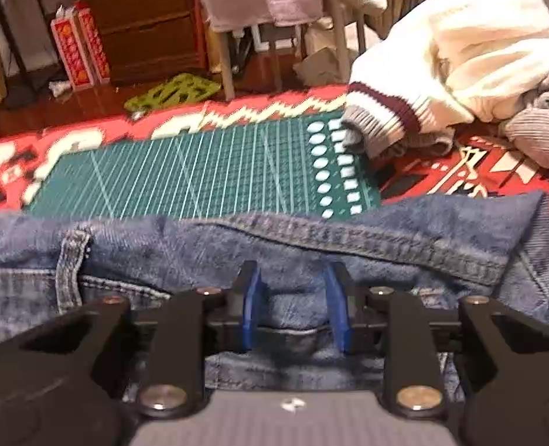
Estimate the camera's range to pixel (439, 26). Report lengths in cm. Depth: 29.2 cm.
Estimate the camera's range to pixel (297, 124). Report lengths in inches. It's about 14.9 in away.
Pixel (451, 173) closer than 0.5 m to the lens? Yes.
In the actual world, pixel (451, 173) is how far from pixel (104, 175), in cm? I get 29.0 cm.
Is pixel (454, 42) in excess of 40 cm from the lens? No.
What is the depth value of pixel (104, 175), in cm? 37.0 cm, roughly.
